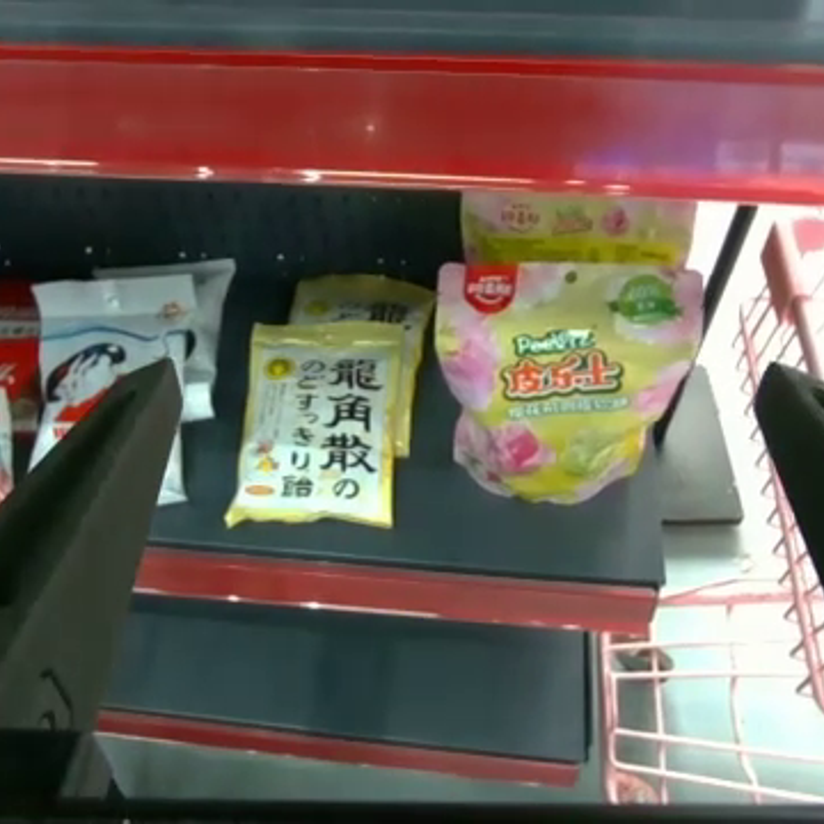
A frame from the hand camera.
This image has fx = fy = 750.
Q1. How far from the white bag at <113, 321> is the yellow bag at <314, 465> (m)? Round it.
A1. roughly 0.22m

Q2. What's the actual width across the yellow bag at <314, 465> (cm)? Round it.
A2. I'd put it at 12cm.

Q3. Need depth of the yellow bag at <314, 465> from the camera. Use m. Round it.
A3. I'd say 0.61m.

